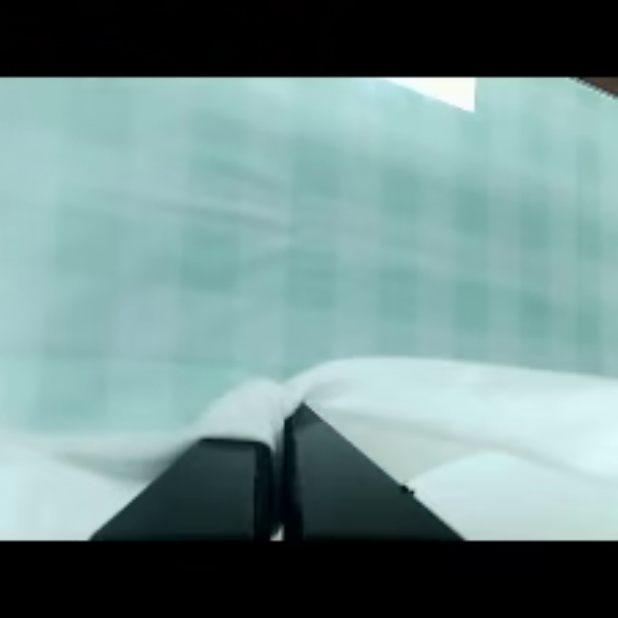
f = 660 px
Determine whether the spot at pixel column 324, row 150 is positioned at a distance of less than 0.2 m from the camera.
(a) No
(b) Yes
a
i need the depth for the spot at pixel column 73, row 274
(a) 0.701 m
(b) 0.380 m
b
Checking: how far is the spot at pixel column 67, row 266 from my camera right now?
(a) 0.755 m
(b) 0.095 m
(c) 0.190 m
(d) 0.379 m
d
